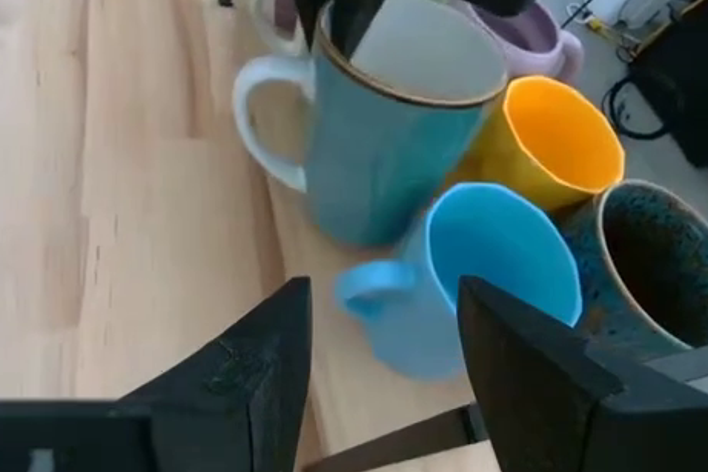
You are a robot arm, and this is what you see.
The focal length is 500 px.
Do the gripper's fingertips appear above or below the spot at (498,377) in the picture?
above
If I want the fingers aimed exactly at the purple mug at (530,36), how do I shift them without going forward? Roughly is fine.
12 centimeters to the right, then 5 centimeters up
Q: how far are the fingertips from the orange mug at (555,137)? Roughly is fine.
about 28 centimeters
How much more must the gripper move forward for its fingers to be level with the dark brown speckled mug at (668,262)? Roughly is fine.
about 17 centimeters
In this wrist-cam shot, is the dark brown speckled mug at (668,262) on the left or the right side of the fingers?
right
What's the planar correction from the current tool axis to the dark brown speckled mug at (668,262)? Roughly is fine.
19 centimeters to the right, then 8 centimeters down
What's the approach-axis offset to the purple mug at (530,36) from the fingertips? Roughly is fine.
about 27 centimeters
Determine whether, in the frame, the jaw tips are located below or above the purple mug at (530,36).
below
